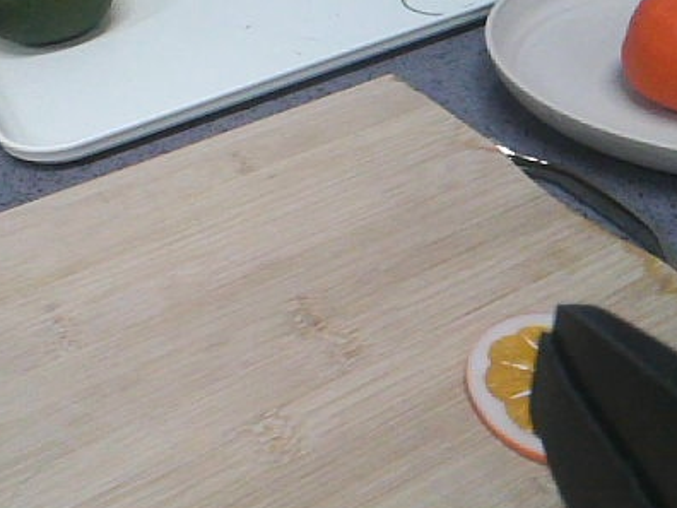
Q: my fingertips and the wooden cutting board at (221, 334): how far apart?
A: about 17.4 cm
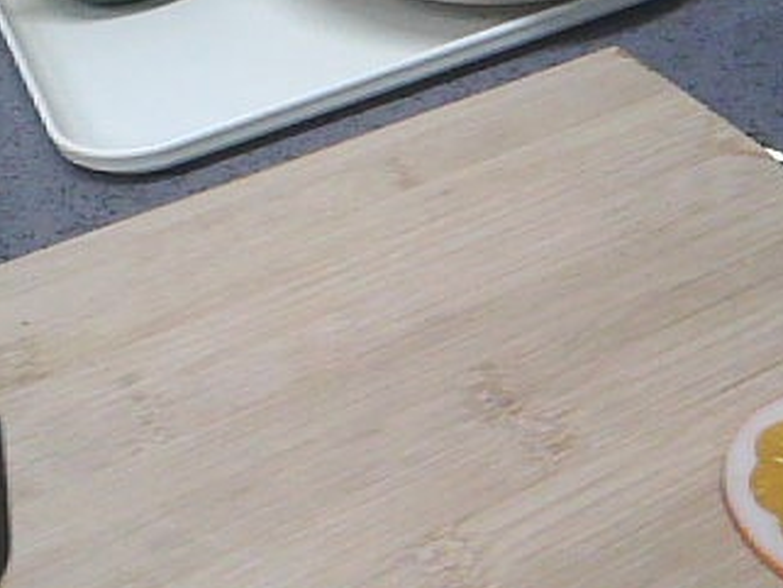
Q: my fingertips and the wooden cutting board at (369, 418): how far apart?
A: about 17.3 cm
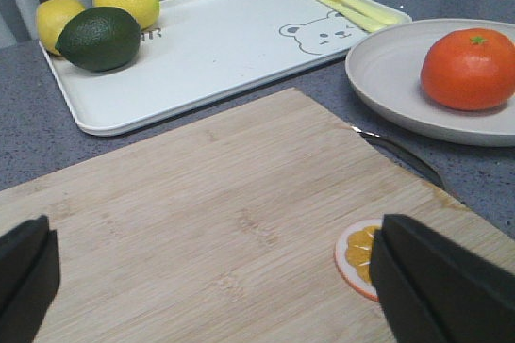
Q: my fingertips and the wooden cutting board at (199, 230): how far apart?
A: about 17.4 cm
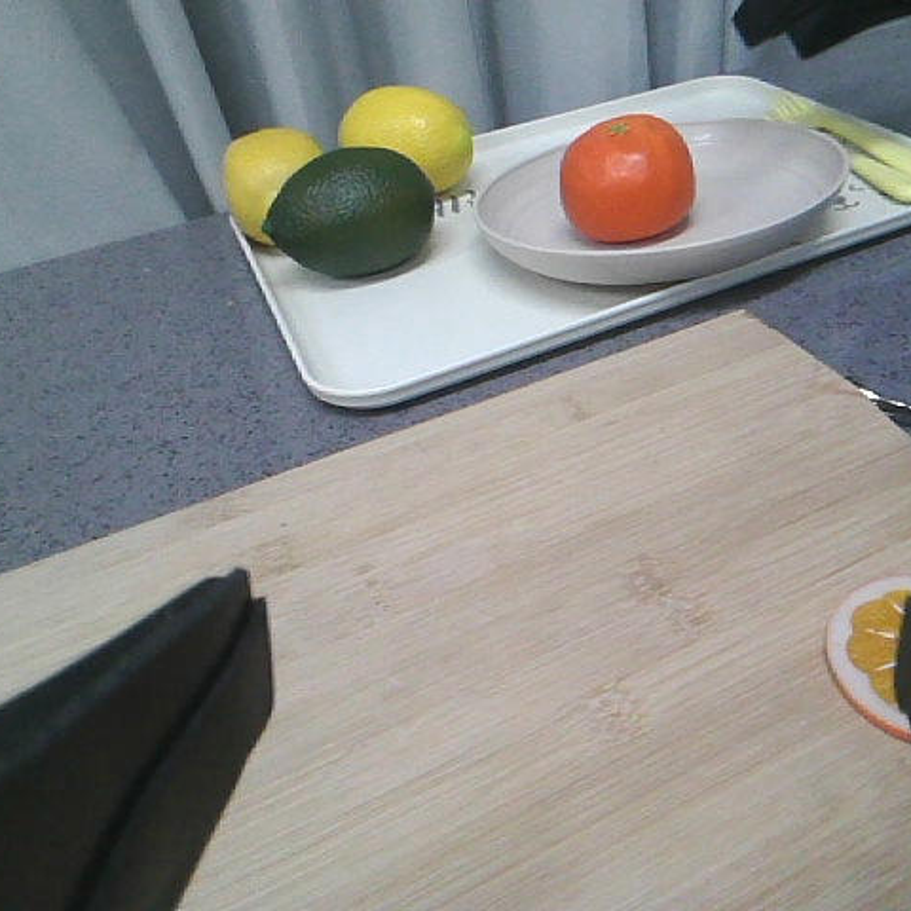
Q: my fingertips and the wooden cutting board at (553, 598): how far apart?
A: about 17.3 cm
